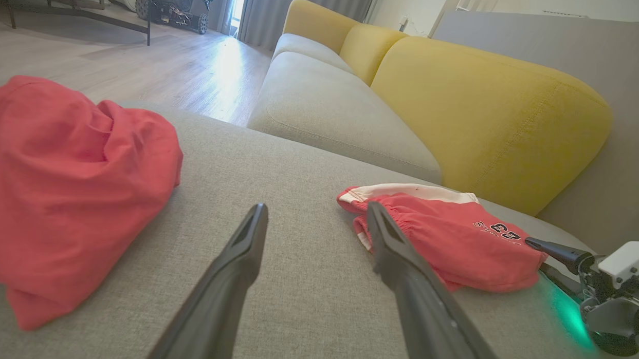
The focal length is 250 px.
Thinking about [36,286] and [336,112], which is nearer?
[36,286]

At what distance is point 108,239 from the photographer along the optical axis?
147 mm

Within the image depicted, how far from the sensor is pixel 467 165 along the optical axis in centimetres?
71.9

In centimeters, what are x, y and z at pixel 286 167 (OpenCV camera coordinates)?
(-4.6, -1.7, 34.5)

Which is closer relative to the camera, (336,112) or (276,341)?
(276,341)

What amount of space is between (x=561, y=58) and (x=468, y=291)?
3.459 ft

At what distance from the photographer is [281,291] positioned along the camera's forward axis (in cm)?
19.2

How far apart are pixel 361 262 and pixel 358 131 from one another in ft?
1.590

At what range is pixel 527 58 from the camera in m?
0.984

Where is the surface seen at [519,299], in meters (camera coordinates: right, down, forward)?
(0.229, 0.138, 0.277)

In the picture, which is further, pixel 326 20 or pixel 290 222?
pixel 326 20

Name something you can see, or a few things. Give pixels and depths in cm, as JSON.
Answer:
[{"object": "shorts", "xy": [449, 234], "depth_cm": 24.7}]

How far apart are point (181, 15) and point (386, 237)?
3.395m

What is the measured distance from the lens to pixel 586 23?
0.792 meters

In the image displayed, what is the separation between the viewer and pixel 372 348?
182mm

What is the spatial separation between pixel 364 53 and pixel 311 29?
1049 mm

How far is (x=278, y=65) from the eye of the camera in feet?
3.518

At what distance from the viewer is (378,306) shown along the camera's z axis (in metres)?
0.210
